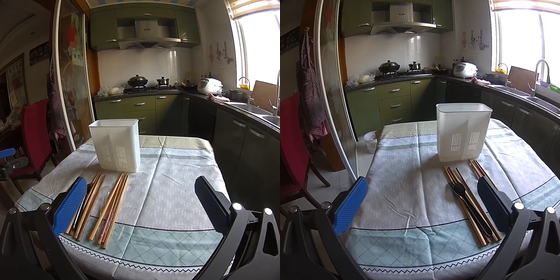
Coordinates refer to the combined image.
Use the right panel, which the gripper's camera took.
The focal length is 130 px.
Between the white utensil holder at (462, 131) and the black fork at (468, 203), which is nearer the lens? black fork
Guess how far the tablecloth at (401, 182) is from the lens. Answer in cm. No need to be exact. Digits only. 33
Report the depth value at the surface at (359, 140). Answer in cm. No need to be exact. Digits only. 183
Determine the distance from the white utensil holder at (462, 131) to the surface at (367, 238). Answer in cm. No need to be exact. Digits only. 33
